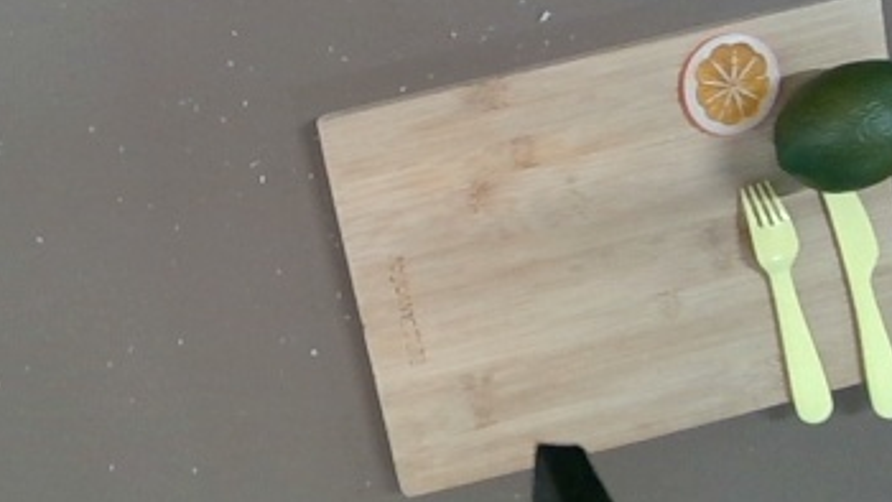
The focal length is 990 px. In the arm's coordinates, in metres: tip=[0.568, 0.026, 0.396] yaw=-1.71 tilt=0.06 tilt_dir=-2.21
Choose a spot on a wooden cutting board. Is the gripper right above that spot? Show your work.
Wooden cutting board: at (556, 281)
Where the gripper would land: (251, 112)
Offset right in the picture: about 0.175 m
Offset up in the picture: about -0.102 m
Picture right, in the arm's axes = (cos(yaw), sin(yaw)) = (cos(-1.71), sin(-1.71)) = (-0.139, -0.990)
Picture up, in the arm's axes = (-sin(yaw), cos(yaw)) = (0.990, -0.139)
Move = offset right * picture right + offset up * picture up = 0.175 * (-0.139, -0.990) + (-0.102) * (0.990, -0.139) = (-0.125, -0.159) m
Goal = tip + move = (0.568, 0.026) + (-0.125, -0.159) = (0.443, -0.133) m
Length of the move = sqrt((-0.125)^2 + (-0.159)^2) = 0.202 m
Lined up (within 0.02 m)? 0.202 >= 0.02, so no
